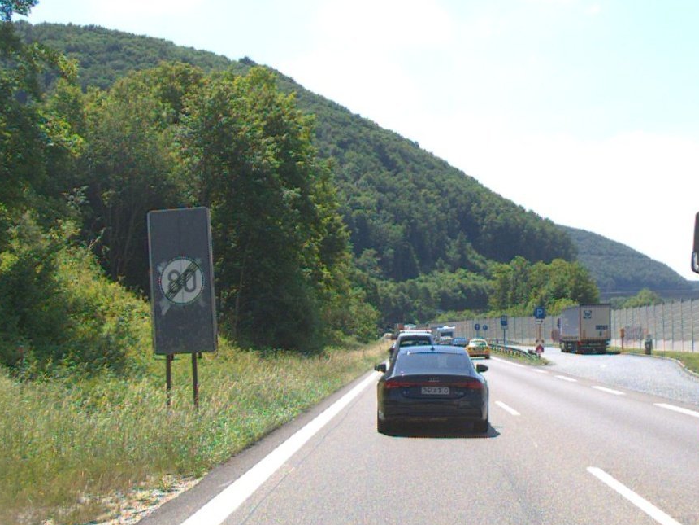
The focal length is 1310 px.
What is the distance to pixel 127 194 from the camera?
231 feet

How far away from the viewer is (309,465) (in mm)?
16033

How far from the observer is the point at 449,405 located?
2069 cm

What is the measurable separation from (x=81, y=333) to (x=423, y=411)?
1198cm

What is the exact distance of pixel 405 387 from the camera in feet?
68.6

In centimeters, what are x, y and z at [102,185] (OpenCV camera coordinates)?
(-1252, -370, 6759)

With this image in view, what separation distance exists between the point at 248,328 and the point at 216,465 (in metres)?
49.3

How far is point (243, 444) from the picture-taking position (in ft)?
59.3

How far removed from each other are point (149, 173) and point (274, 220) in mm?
6712

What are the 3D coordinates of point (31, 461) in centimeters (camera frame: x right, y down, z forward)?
(-379, 226, 1577)

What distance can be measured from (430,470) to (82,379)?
1306 centimetres

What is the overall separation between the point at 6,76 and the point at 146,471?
21.5 meters

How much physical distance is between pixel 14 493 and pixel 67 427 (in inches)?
248

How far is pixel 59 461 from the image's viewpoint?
16.0 meters

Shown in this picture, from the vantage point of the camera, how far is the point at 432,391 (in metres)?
20.9

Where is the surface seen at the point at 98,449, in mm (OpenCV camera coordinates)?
(-3111, 2213, 16399)

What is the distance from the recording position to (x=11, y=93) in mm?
30013

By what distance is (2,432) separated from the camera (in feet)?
56.0
